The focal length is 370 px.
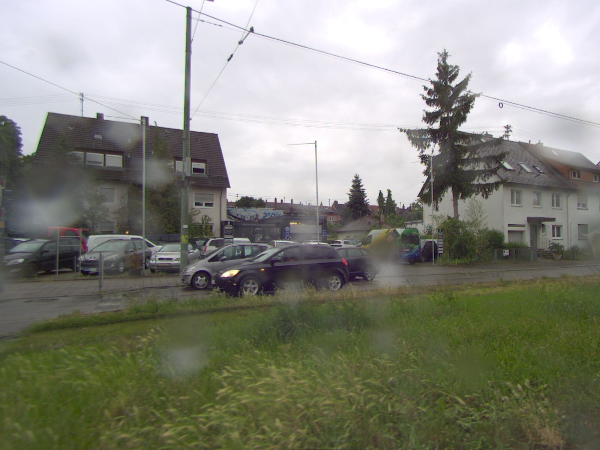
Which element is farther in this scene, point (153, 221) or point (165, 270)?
point (153, 221)

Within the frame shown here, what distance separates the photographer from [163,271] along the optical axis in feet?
55.6

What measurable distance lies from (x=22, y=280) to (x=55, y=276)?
1.09 metres

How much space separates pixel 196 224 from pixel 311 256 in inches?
1013

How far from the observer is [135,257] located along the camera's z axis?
16811 mm

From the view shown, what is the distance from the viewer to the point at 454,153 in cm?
2560

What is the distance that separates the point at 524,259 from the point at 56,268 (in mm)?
29700

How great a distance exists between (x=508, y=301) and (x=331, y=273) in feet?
18.5

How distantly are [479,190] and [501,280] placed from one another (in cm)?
2310

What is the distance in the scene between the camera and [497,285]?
10.4 metres

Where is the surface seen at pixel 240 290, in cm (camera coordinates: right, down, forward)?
(-138, 148, 878)

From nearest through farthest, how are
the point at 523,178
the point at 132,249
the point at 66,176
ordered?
the point at 132,249 → the point at 66,176 → the point at 523,178

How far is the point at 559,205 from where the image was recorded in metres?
33.8

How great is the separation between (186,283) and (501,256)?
74.2 feet

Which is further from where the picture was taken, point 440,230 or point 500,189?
point 500,189

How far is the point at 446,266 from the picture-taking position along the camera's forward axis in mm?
21654

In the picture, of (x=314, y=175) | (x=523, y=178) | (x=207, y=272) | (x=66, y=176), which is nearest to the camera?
(x=207, y=272)

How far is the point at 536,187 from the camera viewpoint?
32464 mm

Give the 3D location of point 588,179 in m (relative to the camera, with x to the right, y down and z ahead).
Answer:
(30.39, -4.66, 37.02)

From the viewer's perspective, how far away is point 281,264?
10.8 meters

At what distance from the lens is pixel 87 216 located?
33698mm

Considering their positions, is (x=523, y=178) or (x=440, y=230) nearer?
(x=440, y=230)

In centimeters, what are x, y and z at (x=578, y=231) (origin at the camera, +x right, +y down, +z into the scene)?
(2780, 59, 3511)
